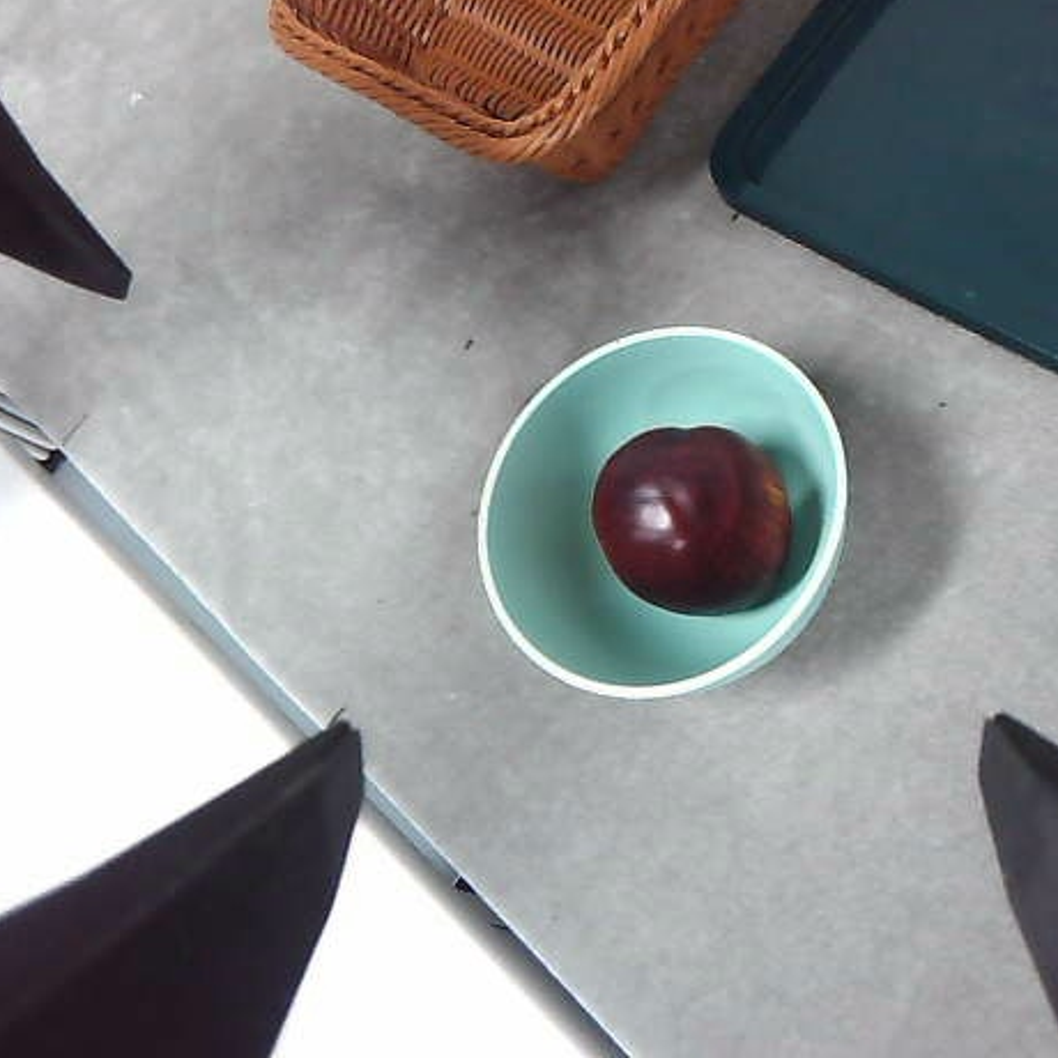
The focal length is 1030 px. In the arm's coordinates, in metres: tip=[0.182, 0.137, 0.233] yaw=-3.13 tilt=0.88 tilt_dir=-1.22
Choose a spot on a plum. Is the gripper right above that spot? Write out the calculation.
Plum: pixel (693, 518)
Spot straight below the gripper: (937, 897)
Offset right in the image ≈ -0.050 m
Offset up in the image ≈ 0.100 m
Image right, in the arm's axes = (cos(yaw), sin(yaw)) = (cos(-3.13), sin(-3.13)) = (-1.000, -0.012)
Image up, in the arm's axes = (-sin(yaw), cos(yaw)) = (0.012, -1.000)
Move = offset right × image right + offset up × image up = -0.050 × (-1.000, -0.012) + 0.100 × (0.012, -1.000) = (0.051, -0.099) m
Target = tip + move = (0.182, 0.137) + (0.051, -0.099) = (0.233, 0.038) m
Distance to move = √(0.051² + (-0.099)²) = 0.111 m
Lined up (within 0.02 m)? 0.111 ≥ 0.02, so no
